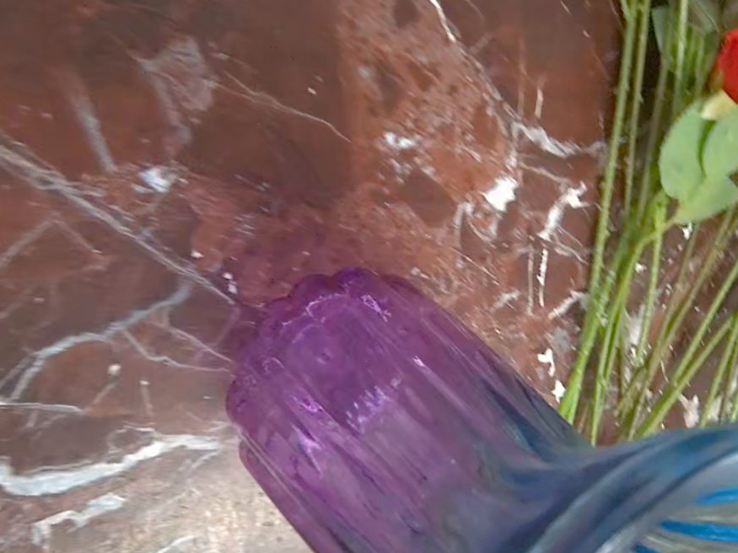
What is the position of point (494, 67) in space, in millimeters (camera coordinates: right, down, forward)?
(70, -104, 311)

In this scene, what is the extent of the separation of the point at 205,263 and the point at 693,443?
0.226m

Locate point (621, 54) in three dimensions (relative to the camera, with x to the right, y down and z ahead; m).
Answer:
(0.154, -0.124, 0.339)

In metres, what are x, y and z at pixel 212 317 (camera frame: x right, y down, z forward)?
(-0.070, 0.019, 0.274)

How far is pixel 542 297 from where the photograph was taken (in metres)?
0.337

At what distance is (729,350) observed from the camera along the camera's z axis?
396mm

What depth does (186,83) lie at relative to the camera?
26.2 centimetres

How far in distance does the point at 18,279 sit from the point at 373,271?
0.150 metres

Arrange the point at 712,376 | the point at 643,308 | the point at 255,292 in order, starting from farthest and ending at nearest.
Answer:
the point at 712,376
the point at 643,308
the point at 255,292

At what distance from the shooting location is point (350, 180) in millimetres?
290

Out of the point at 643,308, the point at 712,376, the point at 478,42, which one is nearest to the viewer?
the point at 478,42

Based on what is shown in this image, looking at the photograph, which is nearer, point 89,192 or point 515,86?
point 89,192

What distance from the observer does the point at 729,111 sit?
0.957 feet

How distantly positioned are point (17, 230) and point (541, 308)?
0.858 feet

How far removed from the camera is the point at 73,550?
0.263 metres

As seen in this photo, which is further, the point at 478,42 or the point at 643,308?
the point at 643,308

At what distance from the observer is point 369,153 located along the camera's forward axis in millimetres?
292

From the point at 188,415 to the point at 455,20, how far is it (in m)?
0.225

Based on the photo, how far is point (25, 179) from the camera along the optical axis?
247mm

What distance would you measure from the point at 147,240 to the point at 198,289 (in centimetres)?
2.8

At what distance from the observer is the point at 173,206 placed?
26.5cm

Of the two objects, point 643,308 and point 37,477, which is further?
point 643,308

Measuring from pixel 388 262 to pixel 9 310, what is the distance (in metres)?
0.163
